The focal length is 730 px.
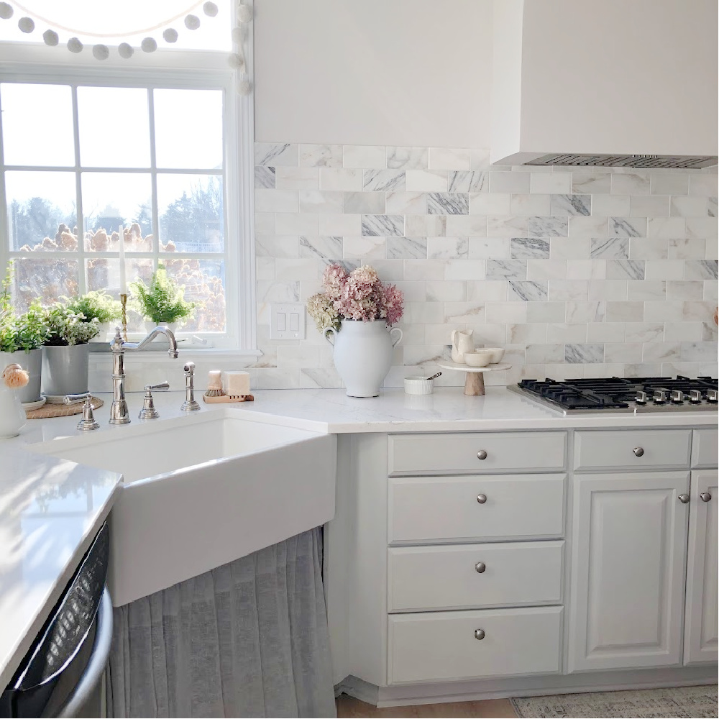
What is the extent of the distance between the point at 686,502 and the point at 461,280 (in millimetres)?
1093

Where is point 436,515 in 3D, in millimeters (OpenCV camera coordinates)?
(230, 464, 2180)

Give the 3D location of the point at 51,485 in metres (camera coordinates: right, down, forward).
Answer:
(-0.59, 0.24, 1.40)

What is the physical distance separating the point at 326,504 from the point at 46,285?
1.35 meters

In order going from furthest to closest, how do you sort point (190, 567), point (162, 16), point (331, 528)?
point (162, 16) → point (331, 528) → point (190, 567)

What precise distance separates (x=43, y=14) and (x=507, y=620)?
2.53m

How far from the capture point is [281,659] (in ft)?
6.53

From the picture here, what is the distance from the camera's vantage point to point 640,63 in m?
2.40

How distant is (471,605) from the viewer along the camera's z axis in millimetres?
2229

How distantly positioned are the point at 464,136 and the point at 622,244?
0.74m

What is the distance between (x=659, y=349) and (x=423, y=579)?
1.40 metres

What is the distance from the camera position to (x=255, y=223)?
265 cm

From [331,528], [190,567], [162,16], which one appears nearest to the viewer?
[190,567]

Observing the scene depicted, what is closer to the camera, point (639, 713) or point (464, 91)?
point (639, 713)

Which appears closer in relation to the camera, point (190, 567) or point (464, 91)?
point (190, 567)

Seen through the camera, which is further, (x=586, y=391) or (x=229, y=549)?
(x=586, y=391)

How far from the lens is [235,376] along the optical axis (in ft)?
8.04

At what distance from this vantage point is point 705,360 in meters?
2.91

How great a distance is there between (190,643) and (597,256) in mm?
2011

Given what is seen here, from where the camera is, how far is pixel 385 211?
107 inches

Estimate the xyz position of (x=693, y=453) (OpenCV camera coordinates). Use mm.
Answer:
(1040, 292, 2279)

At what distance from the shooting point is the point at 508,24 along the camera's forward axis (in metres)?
2.51

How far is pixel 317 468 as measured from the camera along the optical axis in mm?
2084
